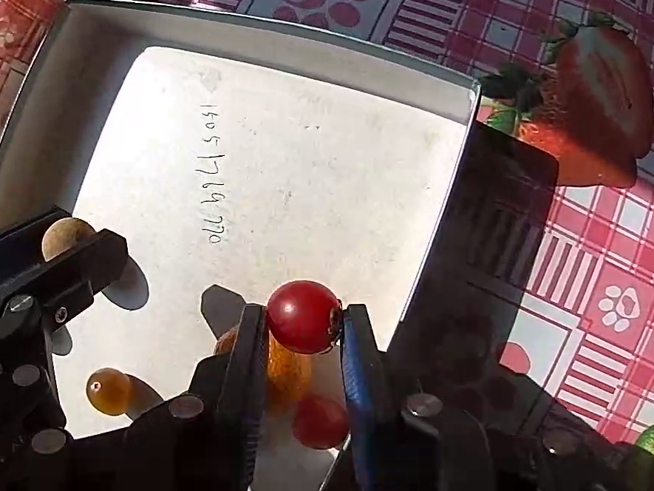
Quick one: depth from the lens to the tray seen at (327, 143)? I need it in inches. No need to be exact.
Roughly 7 in.
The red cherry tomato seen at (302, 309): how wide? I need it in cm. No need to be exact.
Roughly 2 cm.
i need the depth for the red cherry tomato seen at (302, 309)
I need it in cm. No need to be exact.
Roughly 11 cm.
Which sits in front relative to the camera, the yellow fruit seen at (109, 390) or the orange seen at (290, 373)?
The orange.
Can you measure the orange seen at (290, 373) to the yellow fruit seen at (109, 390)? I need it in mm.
Roughly 89 mm.
